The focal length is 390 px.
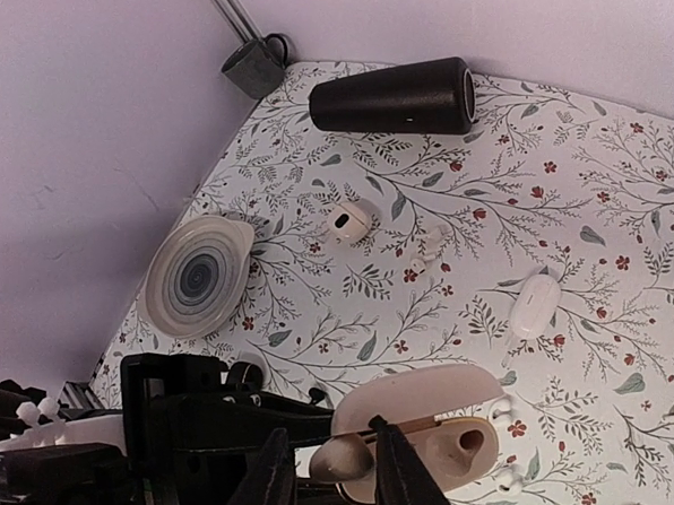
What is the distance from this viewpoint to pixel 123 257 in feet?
1.98

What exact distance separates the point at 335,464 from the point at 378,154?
1.485ft

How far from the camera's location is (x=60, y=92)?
1.388 feet

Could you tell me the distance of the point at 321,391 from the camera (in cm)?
39.4

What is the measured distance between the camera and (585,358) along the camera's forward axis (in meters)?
0.31

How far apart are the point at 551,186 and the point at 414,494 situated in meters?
0.42

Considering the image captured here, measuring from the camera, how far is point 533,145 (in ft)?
1.38

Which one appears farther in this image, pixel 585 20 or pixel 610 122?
pixel 610 122

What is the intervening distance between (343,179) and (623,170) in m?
0.36

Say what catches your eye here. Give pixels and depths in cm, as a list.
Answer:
- case (463, 440): 11.1 cm
- beige earbud (347, 466): 9.5 cm
- round dish (199, 275): 52.1 cm
- black cylinder (395, 94): 43.4 cm

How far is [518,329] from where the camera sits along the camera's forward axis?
1.088 feet

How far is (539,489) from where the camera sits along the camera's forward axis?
27.2 centimetres

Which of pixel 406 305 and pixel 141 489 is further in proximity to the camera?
pixel 406 305

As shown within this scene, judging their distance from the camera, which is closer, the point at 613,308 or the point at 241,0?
the point at 613,308

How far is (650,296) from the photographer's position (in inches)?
11.75

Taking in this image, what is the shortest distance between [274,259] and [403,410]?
0.41 m

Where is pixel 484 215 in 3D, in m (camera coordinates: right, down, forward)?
(0.165, -0.041, 0.409)

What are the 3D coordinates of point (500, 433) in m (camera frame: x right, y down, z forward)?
(0.153, 0.169, 0.311)
